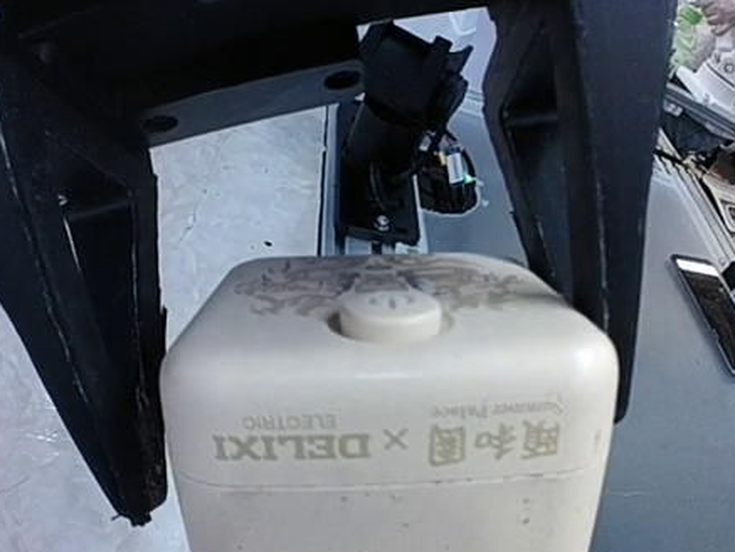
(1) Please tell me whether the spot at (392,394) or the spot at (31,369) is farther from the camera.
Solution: The spot at (31,369) is the farther one.
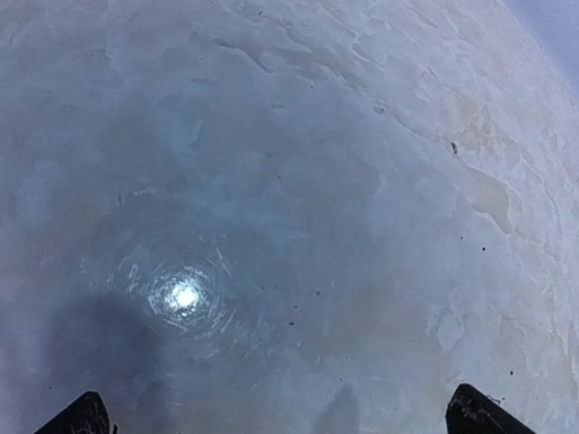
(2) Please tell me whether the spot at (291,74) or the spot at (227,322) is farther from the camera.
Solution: The spot at (291,74) is the farther one.
